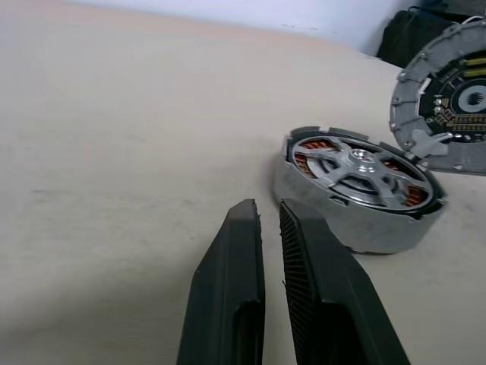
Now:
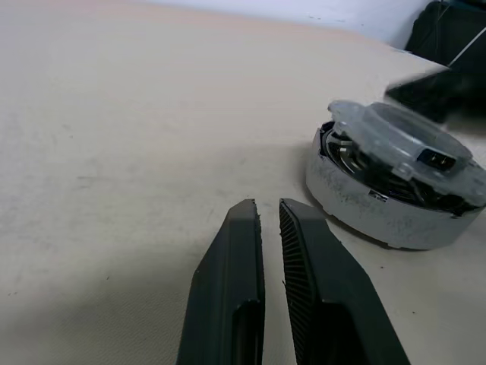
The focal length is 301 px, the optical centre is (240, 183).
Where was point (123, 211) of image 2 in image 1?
[85, 225]
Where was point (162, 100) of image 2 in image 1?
[131, 109]
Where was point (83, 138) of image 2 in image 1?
[46, 149]
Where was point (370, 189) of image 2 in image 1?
[332, 194]
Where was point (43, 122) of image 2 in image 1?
[2, 133]
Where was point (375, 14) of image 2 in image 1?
[347, 22]
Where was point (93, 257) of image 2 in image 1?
[50, 275]
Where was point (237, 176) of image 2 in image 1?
[205, 186]
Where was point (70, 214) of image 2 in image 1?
[27, 230]
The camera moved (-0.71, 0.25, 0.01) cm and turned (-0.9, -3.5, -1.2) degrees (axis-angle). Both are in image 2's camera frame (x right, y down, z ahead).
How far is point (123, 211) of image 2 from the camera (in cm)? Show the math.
Same point in image 1: (85, 225)
Lens distortion: small
With the camera's turn undone = (85, 225) rotated by (0.9, 3.5, 1.2) degrees = (107, 216)
Disparity in x = 107 − 123 = -16 px
Pixels from centre = 107 − 240 = -133 px
Depth = (focal length × move right − pixels from centre × move ahead) ÷ disparity = (301 × (-0.71) − (-133) × 0.01) ÷ (-16) = (-213.71 − (-1.33)) ÷ (-16) = -212.38 ÷ (-16) = 13.3 cm
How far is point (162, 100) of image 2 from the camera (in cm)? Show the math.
Same point in image 1: (131, 109)
Lens distortion: small
With the camera's turn undone = (131, 109) rotated by (0.9, 3.5, 1.2) degrees = (153, 103)
Disparity in x = 153 − 162 = -9 px, too small to triangulate
Depth by eye ≈ 22.9 cm
